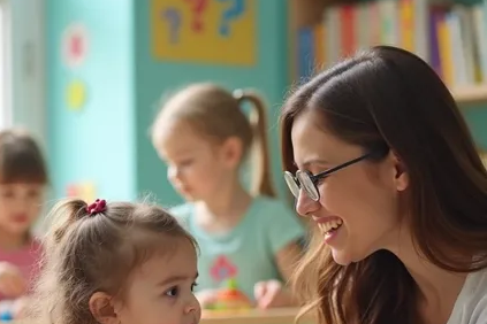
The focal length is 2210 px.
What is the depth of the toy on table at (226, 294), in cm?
339.5
